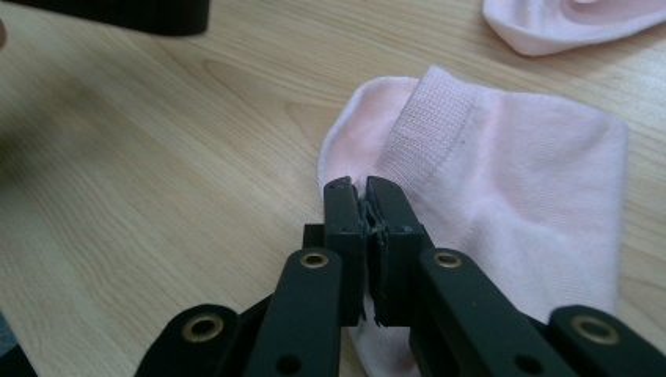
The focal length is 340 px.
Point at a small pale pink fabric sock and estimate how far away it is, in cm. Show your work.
Location: (504, 161)
Edges: (320, 152), (621, 226)
Span in pixels = sqrt((621 - 320)^2 + (226 - 152)^2) = 310 px
Actual span: about 8.8 cm
Depth = focal length * actual span / span in pixels = 340 * 8.8 / 310 = 9.7 cm
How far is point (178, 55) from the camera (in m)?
0.18
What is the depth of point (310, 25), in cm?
17.7
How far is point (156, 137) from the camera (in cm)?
15.2
